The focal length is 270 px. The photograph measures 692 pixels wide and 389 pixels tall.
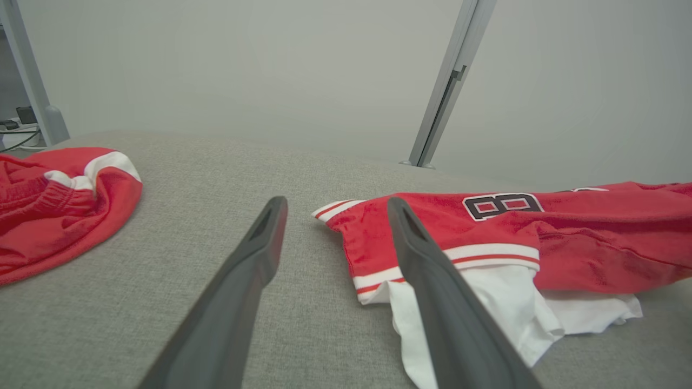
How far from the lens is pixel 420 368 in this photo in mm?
161

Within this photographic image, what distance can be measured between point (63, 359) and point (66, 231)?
9.0 centimetres

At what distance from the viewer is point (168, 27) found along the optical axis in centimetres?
57.2

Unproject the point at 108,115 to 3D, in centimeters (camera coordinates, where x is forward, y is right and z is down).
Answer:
(68.2, -62.8, -19.3)

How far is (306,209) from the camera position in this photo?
278 mm

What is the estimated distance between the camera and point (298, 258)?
22.2cm

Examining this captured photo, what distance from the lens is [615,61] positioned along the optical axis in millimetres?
585

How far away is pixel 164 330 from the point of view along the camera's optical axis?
0.526 ft

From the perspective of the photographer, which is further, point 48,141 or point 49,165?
point 48,141

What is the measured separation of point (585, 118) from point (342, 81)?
637 mm

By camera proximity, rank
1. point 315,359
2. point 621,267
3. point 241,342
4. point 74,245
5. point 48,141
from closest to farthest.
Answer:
point 241,342 < point 315,359 < point 74,245 < point 621,267 < point 48,141

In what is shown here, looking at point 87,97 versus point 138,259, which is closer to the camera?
point 138,259

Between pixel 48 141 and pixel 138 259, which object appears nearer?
pixel 138 259

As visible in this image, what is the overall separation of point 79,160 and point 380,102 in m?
0.569

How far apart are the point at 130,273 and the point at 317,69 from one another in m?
0.556

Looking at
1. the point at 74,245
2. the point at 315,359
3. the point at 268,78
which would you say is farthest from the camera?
the point at 268,78

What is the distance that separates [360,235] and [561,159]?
2.623ft

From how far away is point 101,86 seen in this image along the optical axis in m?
0.640

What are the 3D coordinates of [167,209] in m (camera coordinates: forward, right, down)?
(0.246, -0.166, 0.021)

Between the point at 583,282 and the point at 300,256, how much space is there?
0.800 ft

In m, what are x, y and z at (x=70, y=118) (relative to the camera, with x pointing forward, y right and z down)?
(0.688, -0.749, -0.189)

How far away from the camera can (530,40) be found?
57.4cm

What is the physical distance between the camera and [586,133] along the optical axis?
68.5 centimetres
